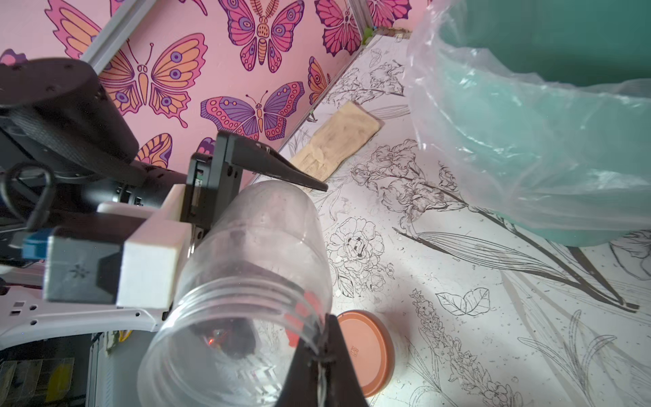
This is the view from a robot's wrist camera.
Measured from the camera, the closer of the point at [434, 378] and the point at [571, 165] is the point at [571, 165].
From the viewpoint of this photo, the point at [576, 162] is 5.7 inches away.
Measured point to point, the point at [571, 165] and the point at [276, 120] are 25.9 inches apart.
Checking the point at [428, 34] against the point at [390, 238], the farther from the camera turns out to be the point at [390, 238].
